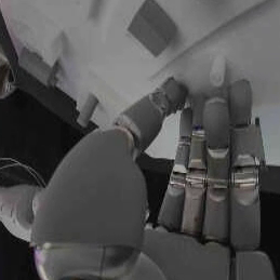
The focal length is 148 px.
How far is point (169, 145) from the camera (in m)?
0.258
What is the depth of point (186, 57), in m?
0.100
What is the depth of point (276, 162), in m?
0.143
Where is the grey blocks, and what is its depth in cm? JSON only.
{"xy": [152, 26], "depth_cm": 6.4}
